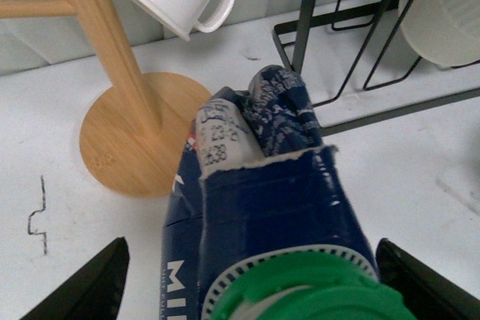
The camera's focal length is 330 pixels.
The distance between the lens and the carton at (266, 207) is 6.1cm.
Pointing the fingers straight at the carton at (266, 207) calls for a shift of 0.1cm right and 3.3cm up.
